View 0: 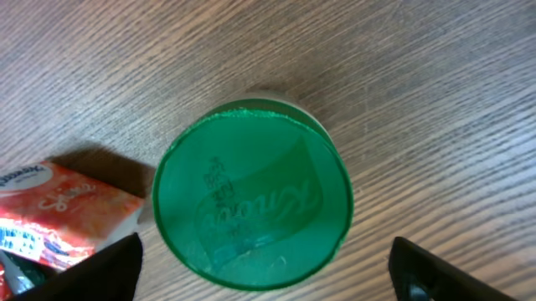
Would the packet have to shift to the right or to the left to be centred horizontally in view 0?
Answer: right
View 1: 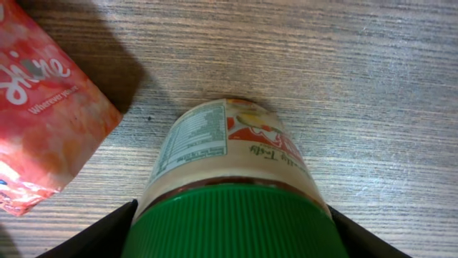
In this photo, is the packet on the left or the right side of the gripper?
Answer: left
